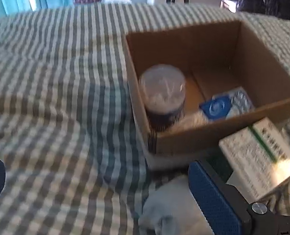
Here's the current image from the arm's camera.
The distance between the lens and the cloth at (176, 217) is 215 millimetres.
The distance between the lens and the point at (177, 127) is 306 millimetres.
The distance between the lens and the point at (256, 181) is 202 millimetres.
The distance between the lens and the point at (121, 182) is 300 millimetres.
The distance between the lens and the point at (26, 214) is 189 millimetres.
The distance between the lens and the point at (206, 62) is 420 millimetres.
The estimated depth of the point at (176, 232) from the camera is 209 millimetres.
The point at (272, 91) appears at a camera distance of 325 millimetres.
